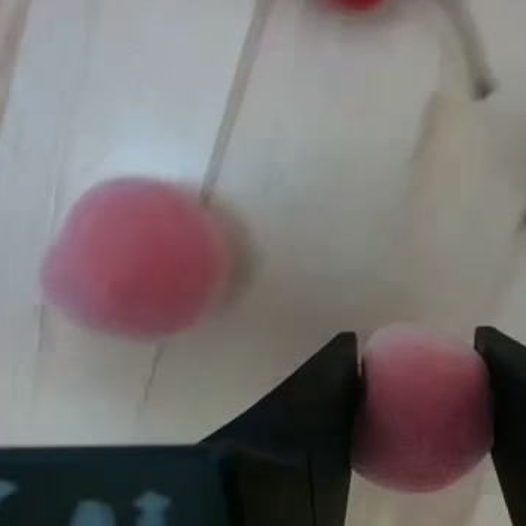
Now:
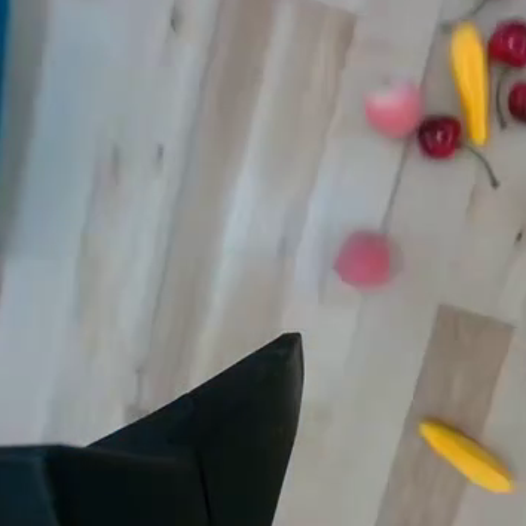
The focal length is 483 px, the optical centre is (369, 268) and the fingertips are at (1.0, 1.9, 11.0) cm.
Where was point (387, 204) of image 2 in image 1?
[220, 123]
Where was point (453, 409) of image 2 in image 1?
out of view
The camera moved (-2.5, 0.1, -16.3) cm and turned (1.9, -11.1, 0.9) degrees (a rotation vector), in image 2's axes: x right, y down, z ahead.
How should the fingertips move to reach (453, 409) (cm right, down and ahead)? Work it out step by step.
In image 1: out of view, so can't triangulate
Estimated depth: about 28.7 cm
Right of the camera = (x - centre x) * depth / focal length = (453 - 369) * 28.7 / 483 = 5.0 cm
Down from the camera = (y - centre y) * depth / focal length = (409 - 268) * 28.7 / 483 = 8.4 cm
From the fingertips = (right, down, depth) - fingertips = (5.0, 8.4, 28.7) - (1.0, 1.9, 11.0) = (4.0, 6.5, 17.7) cm
Between the fingers? no
